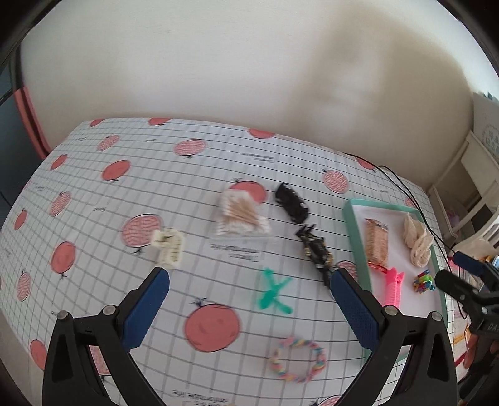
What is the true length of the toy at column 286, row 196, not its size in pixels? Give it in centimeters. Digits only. 7.1
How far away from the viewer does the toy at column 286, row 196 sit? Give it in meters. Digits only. 0.306
